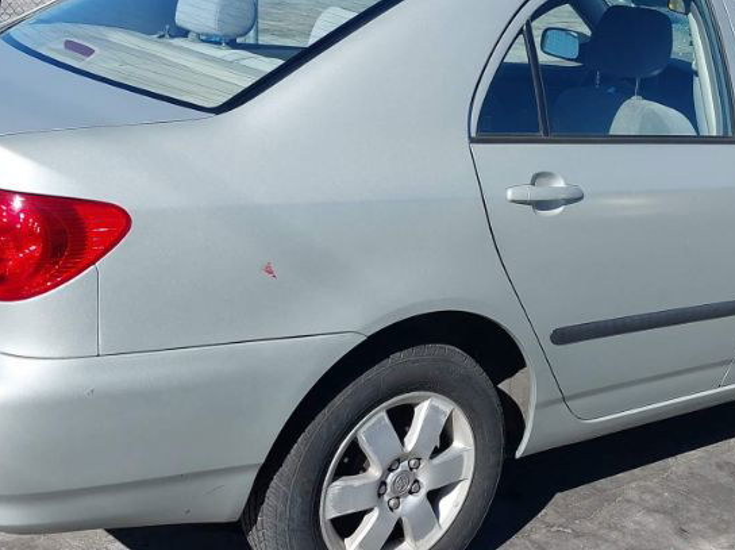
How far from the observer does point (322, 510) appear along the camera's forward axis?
3029mm

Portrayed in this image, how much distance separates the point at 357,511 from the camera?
3.11 m

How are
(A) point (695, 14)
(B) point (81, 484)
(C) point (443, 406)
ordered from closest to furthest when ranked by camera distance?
(B) point (81, 484) < (C) point (443, 406) < (A) point (695, 14)

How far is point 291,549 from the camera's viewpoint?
9.80 feet

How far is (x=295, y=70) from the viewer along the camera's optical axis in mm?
2928

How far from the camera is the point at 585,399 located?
3.50 meters

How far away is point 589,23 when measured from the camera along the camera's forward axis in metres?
3.75

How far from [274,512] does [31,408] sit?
0.68 m

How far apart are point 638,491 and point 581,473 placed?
0.20 meters

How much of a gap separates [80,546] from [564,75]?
1873 mm

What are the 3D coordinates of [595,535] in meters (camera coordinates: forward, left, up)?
(3.71, -0.68, -0.78)

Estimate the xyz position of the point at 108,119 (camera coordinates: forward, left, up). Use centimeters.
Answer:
(276, 56, 34)

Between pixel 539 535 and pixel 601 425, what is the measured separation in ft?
1.28

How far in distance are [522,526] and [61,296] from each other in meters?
1.76

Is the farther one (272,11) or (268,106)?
(272,11)

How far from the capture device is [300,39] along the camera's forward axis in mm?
3251

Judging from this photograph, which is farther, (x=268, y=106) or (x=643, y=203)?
(x=643, y=203)

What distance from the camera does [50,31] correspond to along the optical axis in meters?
3.64

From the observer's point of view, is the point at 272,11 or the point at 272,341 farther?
the point at 272,11

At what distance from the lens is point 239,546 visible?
353cm

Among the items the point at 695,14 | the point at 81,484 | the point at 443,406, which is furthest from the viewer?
the point at 695,14

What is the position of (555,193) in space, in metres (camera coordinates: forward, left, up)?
(3.18, -0.48, 0.21)

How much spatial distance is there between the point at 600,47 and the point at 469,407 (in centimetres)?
126
